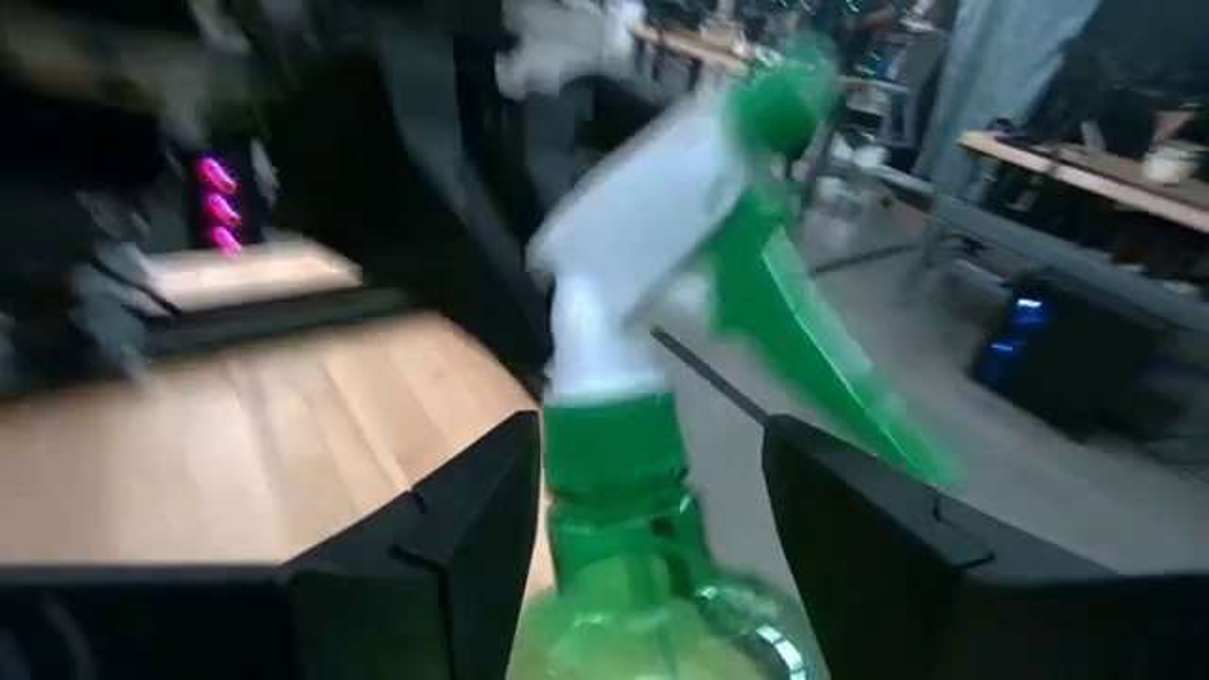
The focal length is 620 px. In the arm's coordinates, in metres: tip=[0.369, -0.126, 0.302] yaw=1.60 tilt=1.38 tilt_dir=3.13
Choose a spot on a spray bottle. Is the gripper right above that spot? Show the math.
Spray bottle: at (650, 548)
Where the gripper would land: (639, 518)
Offset right in the image ≈ 0.004 m
Offset up in the image ≈ -0.003 m
Image right, in the arm's axes = (cos(yaw), sin(yaw)) = (cos(1.60), sin(1.60)) = (-0.029, 1.000)
Image up, in the arm's axes = (-sin(yaw), cos(yaw)) = (-1.000, -0.029)
Move = offset right × image right + offset up × image up = 0.004 × (-0.029, 1.000) + (-0.003) × (-1.000, -0.029) = (0.003, 0.004) m
New position = tip + move = (0.369, -0.126) + (0.003, 0.004) = (0.372, -0.122) m
Length of the move = √(0.003² + 0.004²) = 0.005 m
Lined up (within 0.02 m)? 0.005 < 0.02, so yes
